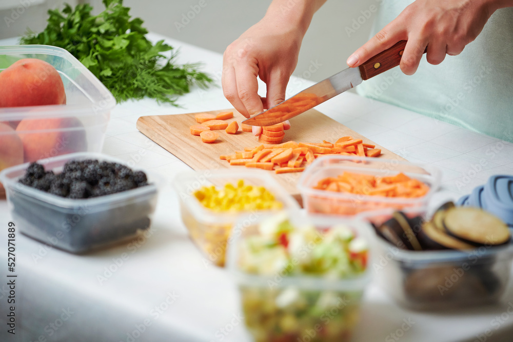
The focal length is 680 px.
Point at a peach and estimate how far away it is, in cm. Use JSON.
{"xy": [51, 137], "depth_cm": 75.4}
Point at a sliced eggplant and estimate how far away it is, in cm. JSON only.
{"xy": [440, 239], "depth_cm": 60.1}
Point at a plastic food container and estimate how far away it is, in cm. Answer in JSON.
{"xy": [356, 200], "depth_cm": 66.6}
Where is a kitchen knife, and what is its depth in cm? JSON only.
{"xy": [330, 88], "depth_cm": 94.7}
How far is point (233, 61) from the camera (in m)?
1.034
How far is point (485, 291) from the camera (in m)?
0.618
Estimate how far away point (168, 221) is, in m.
0.750
